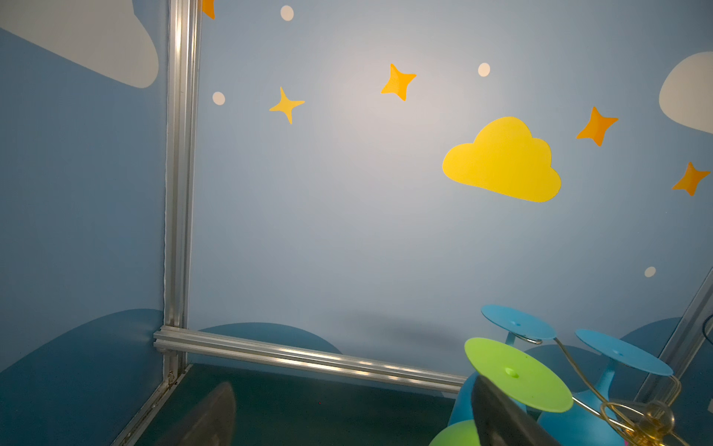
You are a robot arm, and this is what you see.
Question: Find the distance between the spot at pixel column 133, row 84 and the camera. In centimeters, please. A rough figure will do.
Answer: 37

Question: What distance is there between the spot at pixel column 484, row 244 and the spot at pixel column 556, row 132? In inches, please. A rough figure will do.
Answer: 9

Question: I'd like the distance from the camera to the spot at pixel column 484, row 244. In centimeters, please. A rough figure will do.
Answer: 53

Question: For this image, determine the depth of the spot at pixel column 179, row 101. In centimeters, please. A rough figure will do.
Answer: 43

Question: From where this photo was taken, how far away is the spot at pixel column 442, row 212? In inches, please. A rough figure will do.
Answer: 20

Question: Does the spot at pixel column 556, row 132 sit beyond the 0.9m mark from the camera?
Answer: nope

